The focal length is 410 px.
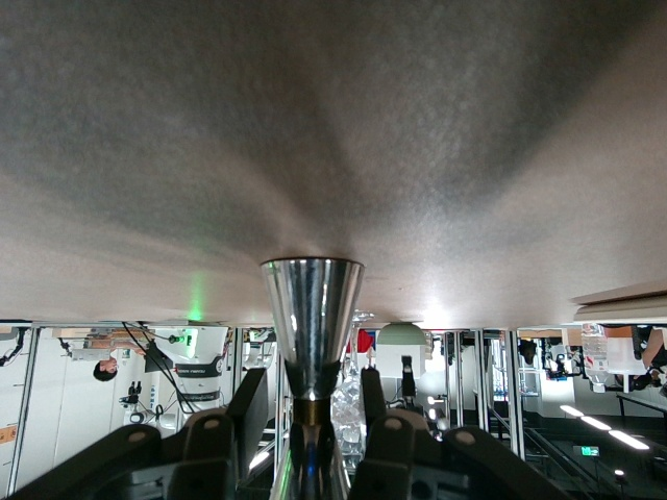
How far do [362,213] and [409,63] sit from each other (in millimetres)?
50

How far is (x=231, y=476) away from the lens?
8.9 cm

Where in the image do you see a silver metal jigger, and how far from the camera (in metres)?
(311, 302), 0.142 metres

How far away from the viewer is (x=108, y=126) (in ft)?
0.17

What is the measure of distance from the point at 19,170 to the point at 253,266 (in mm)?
97

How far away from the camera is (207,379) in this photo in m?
1.10

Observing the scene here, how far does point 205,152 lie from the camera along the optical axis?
6.0cm

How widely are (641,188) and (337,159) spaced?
5.6 cm

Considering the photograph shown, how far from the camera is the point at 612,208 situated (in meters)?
0.09

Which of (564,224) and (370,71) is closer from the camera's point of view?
(370,71)

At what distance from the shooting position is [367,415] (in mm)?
126

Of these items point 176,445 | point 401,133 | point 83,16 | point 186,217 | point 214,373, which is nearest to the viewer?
point 83,16

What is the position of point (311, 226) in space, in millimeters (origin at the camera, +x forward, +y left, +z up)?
(103, 7, 7)

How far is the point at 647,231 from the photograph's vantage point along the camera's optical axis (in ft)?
0.34

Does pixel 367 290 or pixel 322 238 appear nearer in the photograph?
pixel 322 238

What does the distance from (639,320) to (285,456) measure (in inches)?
10.35

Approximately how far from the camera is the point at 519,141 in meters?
0.06

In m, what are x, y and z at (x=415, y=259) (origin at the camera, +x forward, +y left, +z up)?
(0.145, -0.028, -0.002)
